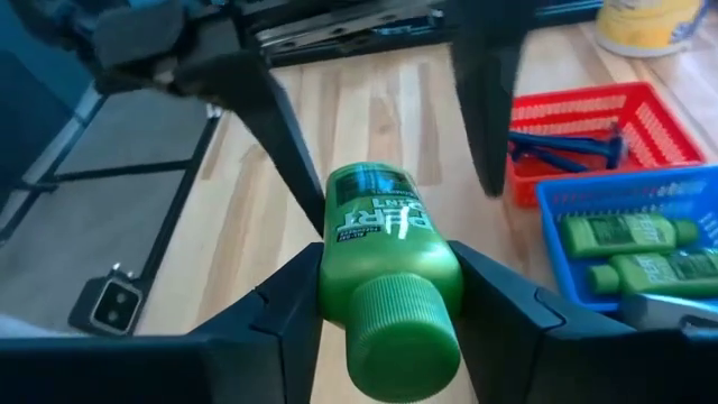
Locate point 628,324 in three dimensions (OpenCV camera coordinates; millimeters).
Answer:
(169, 77, 226)

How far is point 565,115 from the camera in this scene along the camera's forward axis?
0.39 meters

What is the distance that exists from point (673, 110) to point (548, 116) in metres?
0.15

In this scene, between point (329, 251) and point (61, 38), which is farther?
point (61, 38)

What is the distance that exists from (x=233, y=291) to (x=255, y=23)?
29.6 cm

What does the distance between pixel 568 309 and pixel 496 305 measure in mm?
13

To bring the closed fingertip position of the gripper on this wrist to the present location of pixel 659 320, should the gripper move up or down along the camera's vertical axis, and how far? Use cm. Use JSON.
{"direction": "down", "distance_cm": 5.3}

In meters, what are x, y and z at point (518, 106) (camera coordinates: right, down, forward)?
(0.170, -0.100, 0.383)

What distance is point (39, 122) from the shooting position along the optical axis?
2.11 meters

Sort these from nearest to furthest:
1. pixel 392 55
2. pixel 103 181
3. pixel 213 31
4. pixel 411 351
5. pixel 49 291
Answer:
pixel 411 351 < pixel 213 31 < pixel 392 55 < pixel 49 291 < pixel 103 181

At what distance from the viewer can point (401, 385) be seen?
7.7cm

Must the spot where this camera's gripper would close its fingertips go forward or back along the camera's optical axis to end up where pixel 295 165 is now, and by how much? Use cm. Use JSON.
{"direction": "forward", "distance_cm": 2.9}

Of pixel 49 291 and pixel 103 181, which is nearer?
pixel 49 291

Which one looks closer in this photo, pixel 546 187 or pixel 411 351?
pixel 411 351

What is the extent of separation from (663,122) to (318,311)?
0.40 meters

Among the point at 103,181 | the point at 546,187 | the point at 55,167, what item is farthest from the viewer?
the point at 55,167

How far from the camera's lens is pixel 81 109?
7.766ft

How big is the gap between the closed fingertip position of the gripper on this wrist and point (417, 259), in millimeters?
26

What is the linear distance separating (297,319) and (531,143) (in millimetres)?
375

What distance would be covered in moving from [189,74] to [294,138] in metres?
0.04

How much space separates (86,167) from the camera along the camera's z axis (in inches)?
78.62

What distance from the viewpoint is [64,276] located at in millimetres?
1538

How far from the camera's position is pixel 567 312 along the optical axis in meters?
0.06

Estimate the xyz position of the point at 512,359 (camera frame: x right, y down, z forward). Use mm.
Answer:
(29, 30, 68)

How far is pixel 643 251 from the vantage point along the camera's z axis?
292 mm

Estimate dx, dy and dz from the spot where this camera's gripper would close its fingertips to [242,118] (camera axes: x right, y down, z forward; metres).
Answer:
(-0.052, -0.049, 0.024)

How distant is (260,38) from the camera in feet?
0.46
